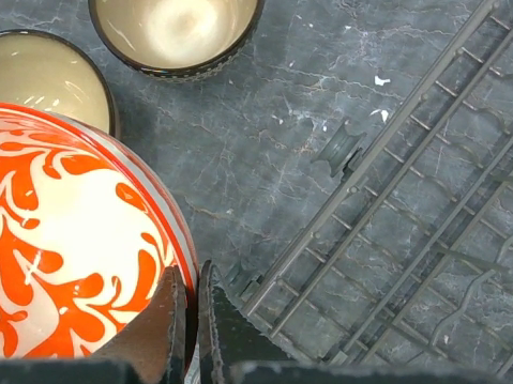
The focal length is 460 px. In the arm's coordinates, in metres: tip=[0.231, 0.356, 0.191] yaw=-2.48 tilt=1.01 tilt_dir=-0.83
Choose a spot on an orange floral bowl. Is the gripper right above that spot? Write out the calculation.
Orange floral bowl: at (35, 283)
Going straight down, the gripper lands at: (227, 278)
Error right in the image ≈ -0.067 m
Error up in the image ≈ -0.003 m
Image right, in the arm's axes = (cos(yaw), sin(yaw)) = (cos(-2.48), sin(-2.48)) = (-0.789, -0.614)
Image up, in the arm's axes = (-sin(yaw), cos(yaw)) = (0.614, -0.789)
Move = error right · image right + error up · image up = -0.067 · (-0.789, -0.614) + (-0.003) · (0.614, -0.789) = (0.051, 0.044) m
Goal = tip + move = (0.231, 0.356) + (0.051, 0.044) = (0.282, 0.400) m
Distance to move = √(0.051² + 0.044²) = 0.067 m
Lined up (within 0.02 m)? 0.067 ≥ 0.02, so no
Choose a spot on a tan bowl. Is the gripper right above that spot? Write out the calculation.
Tan bowl: at (174, 13)
Going straight down, the gripper lands at: (227, 278)
Error right in the image ≈ -0.037 m
Error up in the image ≈ 0.192 m
Image right, in the arm's axes = (cos(yaw), sin(yaw)) = (cos(-2.48), sin(-2.48)) = (-0.789, -0.614)
Image up, in the arm's axes = (-sin(yaw), cos(yaw)) = (0.614, -0.789)
Move = error right · image right + error up · image up = -0.037 · (-0.789, -0.614) + 0.192 · (0.614, -0.789) = (0.147, -0.129) m
Goal = tip + move = (0.231, 0.356) + (0.147, -0.129) = (0.378, 0.227) m
Distance to move = √(0.147² + (-0.129)²) = 0.196 m
Lined up (within 0.02 m)? 0.196 ≥ 0.02, so no
